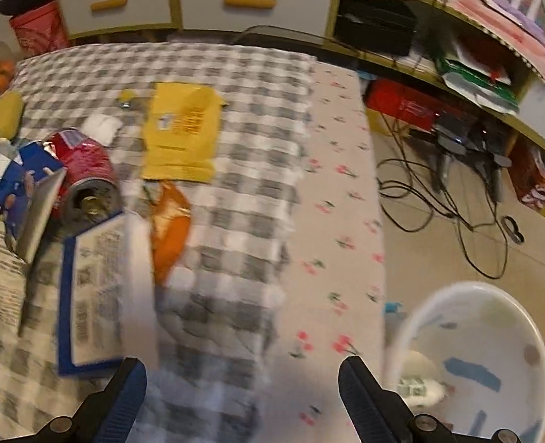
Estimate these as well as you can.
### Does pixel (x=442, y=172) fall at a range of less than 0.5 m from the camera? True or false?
false

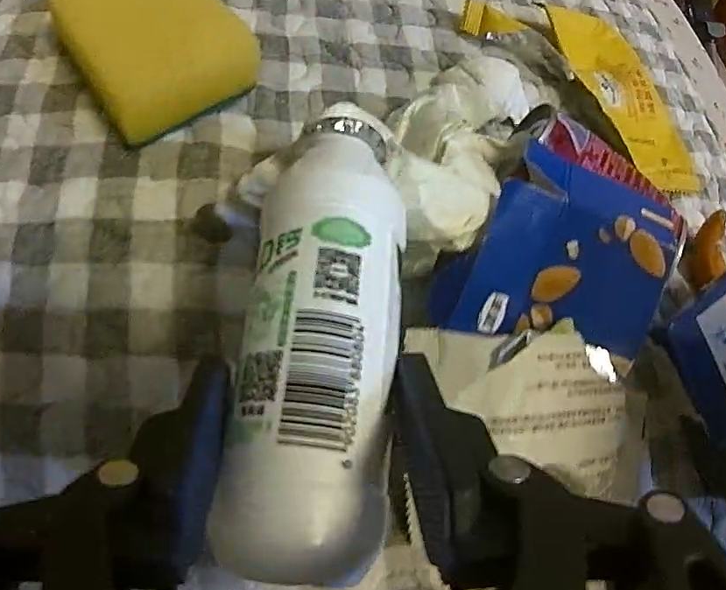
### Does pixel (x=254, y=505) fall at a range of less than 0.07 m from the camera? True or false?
false

